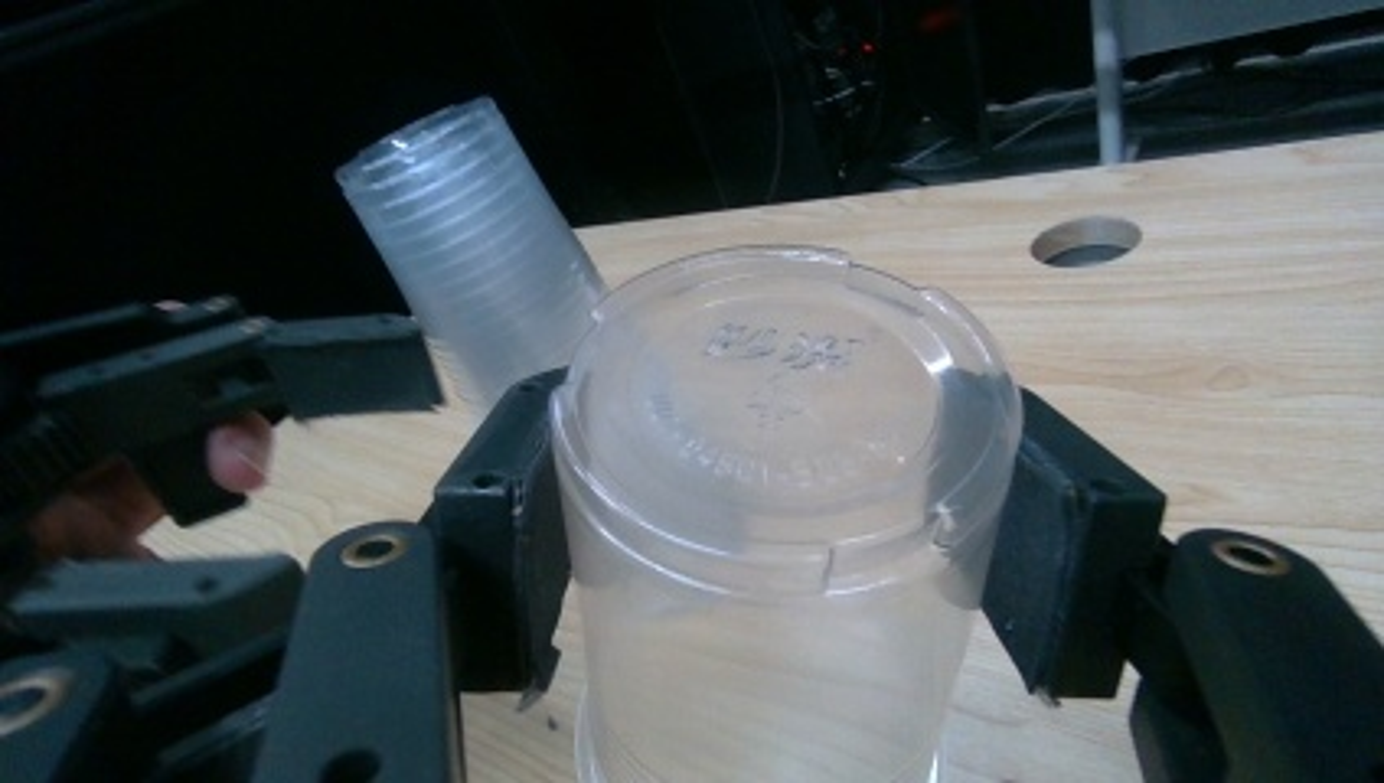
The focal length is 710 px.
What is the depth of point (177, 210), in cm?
96.7
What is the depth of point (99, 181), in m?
0.892
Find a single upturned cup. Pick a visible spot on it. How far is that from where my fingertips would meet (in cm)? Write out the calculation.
Where the fingertips would meet: pixel (747, 432), depth ≈ 11.2 cm
Single upturned cup: pixel (785, 491), depth ≈ 7.3 cm
Forward = object depth - fingertip depth = 7.3 - 11.2 = -3.9 cm
Right of the fingertips ≈ 0.1 cm
Down from the fingertips ≈ 0.4 cm
Total distance = sqrt(forward^2 + right^2 + down^2) = sqrt((-3.9)^2 + 0.1^2 + 0.4^2) = 3.9 cm
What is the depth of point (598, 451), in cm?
7.7
